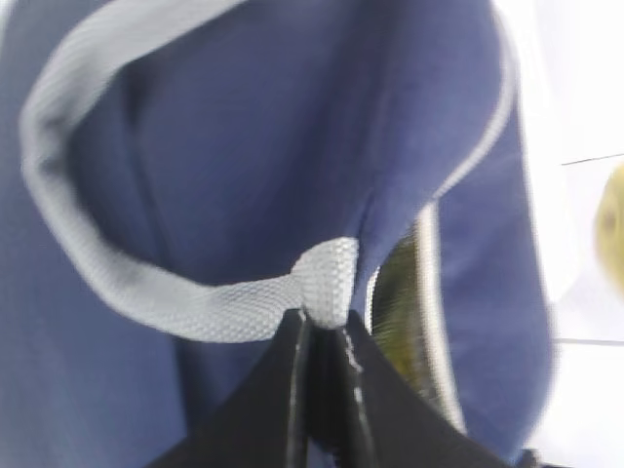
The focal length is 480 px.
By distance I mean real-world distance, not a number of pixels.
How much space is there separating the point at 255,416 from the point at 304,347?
26 mm

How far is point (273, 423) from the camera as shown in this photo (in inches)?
2.77

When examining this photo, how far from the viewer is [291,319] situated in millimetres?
108

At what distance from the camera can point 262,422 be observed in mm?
71

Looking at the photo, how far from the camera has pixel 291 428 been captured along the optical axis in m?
0.07

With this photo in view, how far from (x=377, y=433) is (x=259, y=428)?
0.02 m

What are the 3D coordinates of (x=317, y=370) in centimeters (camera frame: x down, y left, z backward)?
(3.3, -0.1, -10.3)

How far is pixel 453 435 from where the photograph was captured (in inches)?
2.70

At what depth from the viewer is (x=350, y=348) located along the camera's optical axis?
9.5 centimetres

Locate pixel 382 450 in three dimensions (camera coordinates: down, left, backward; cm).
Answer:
(3.1, -0.9, -6.4)

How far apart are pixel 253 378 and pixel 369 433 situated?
0.079ft

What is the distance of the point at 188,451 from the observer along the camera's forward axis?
63mm

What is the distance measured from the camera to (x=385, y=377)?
8.5 cm

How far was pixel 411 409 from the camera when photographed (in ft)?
0.25

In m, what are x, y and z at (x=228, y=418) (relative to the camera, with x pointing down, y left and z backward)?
(0.030, 0.012, -0.072)

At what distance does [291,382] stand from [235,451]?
0.02 metres
